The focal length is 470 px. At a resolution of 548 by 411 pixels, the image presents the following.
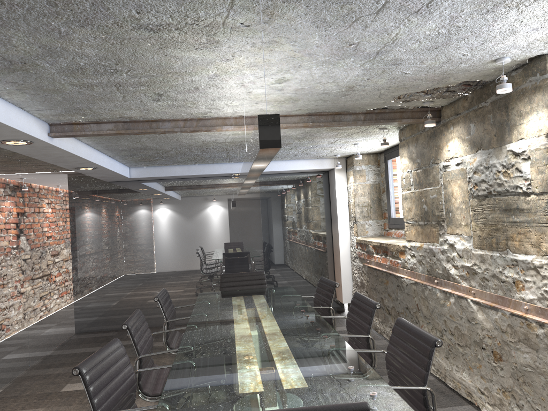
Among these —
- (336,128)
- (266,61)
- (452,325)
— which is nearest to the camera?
(266,61)

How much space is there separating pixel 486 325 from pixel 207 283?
417 cm

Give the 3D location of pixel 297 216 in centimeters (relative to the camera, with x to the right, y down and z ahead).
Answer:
(34, 15, 670)

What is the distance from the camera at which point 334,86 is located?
9.17ft

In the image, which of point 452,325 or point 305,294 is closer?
point 452,325

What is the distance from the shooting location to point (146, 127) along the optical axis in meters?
3.42

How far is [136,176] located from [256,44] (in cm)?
443

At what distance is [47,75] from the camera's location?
2.29 meters

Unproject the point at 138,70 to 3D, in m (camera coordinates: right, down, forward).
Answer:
(-0.65, -0.65, 2.30)

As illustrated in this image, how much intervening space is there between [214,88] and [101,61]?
0.69 meters

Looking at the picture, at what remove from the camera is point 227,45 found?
2.03 meters

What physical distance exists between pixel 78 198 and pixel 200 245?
5.76 ft

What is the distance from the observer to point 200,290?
6561 mm

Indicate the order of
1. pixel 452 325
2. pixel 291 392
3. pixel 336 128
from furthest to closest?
pixel 336 128, pixel 452 325, pixel 291 392

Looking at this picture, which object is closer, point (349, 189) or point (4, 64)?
point (4, 64)

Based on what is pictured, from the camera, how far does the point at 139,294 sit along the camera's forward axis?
648 cm

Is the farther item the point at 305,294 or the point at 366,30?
the point at 305,294

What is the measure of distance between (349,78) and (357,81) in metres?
0.09

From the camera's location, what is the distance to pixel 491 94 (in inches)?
114

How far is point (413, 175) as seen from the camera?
4.14m

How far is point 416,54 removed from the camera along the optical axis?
231cm

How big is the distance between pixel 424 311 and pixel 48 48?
3425 mm

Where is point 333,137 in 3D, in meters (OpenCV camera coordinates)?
(0.58, -0.67, 4.65)
